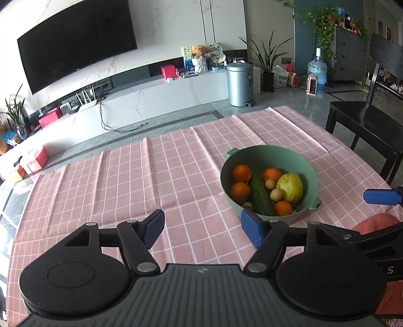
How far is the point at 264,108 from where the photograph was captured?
164.2 centimetres

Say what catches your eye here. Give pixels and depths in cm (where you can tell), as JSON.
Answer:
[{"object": "cucumber", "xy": [260, 197], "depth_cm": 34.6}, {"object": "black chair", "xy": [365, 118]}, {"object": "grey bin", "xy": [239, 84], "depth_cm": 155.8}, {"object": "pink checked tablecloth", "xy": [126, 181], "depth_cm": 49.8}, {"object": "yellow-green pear", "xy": [289, 187], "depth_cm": 34.2}, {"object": "orange-red cloth", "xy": [378, 224]}]

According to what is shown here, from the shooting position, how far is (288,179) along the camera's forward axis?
35.1 centimetres

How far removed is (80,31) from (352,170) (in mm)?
2070

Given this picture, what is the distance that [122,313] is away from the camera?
0.120 ft

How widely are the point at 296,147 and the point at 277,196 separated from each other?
26.2 centimetres

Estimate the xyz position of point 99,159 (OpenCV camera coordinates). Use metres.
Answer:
(-0.366, -0.030, 0.599)

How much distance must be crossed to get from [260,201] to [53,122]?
2.060 metres

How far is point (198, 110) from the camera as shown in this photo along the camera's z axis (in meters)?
1.734

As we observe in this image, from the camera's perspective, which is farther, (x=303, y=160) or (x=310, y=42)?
(x=310, y=42)

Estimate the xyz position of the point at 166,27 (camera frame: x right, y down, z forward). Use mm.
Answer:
(-340, -1367, 1432)

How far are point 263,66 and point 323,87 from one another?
0.977 meters

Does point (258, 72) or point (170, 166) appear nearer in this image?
point (170, 166)

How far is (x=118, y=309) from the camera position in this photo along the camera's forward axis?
38 millimetres

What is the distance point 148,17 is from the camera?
4.271 ft

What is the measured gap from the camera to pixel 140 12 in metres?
1.240

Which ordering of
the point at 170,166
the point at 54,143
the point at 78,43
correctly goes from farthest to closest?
the point at 54,143, the point at 78,43, the point at 170,166

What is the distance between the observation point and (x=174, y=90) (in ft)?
5.403
